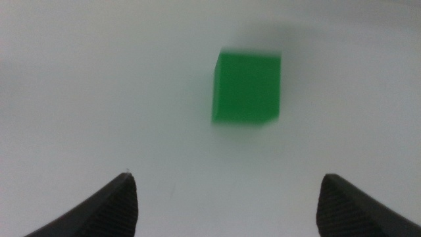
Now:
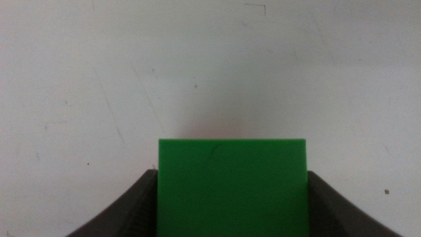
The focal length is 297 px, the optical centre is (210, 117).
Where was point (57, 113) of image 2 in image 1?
out of view
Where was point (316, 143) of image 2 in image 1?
out of view
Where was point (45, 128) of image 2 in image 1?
out of view
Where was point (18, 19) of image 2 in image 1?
out of view
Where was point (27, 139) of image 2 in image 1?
out of view
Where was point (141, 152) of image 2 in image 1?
out of view
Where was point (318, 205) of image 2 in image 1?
on the gripper
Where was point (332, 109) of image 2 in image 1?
out of view
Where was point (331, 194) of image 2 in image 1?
on the gripper
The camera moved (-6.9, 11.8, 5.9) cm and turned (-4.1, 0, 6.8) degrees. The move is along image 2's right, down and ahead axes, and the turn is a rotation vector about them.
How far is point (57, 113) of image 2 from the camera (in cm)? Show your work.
Match in image 1: out of view, so can't triangulate
Depth ~ 18.6 cm
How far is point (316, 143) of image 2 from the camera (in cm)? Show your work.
Match in image 1: out of view, so can't triangulate
Depth ~ 20.4 cm
